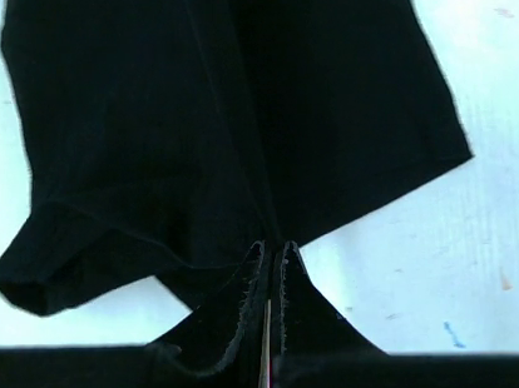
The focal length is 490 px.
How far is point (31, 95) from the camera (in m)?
0.248
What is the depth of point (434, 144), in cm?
23.2
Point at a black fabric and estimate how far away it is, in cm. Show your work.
Position in the image: (228, 85)
Edge pixels: (14, 88), (442, 78)
Apparent size = √((442 − 14)² + (88 − 78)²) = 428 px
Physical size ≈ 21.8 cm
Depth = focal length × physical size / apparent size = 490 × 21.8 / 428 = 25.0 cm
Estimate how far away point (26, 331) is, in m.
0.272
